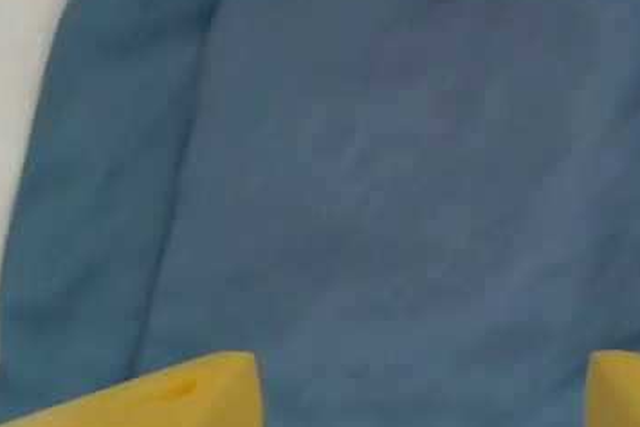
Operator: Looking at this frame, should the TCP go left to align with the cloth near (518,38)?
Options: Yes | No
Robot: No
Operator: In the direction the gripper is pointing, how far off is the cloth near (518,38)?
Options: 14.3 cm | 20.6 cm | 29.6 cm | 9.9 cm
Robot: 14.3 cm
